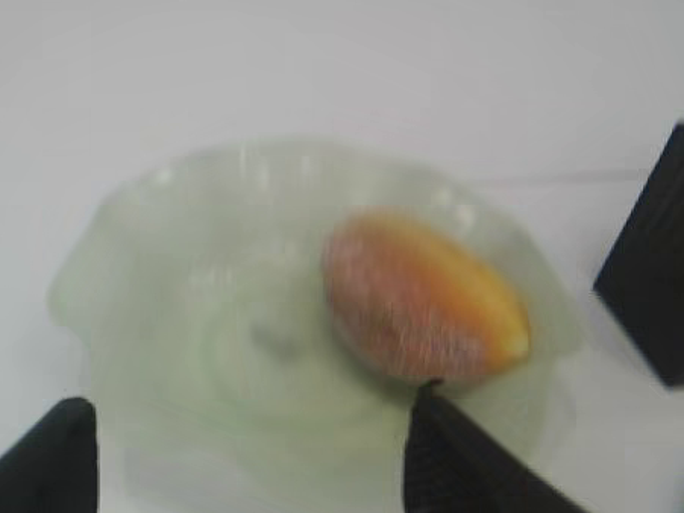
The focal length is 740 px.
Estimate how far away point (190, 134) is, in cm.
50.2
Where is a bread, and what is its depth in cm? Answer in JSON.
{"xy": [416, 304], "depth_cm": 30.1}
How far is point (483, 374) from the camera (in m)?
0.30
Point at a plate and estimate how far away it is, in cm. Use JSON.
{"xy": [187, 289], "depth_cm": 37.7}
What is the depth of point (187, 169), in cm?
37.9
